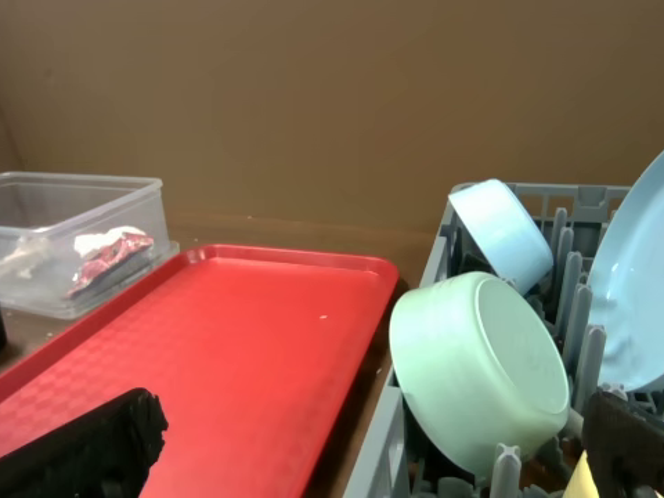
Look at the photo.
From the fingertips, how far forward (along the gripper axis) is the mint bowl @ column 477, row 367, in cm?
about 10.3 cm
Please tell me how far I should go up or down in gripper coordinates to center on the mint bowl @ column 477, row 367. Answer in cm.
down: 7.2 cm
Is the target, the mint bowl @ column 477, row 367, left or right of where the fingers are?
right
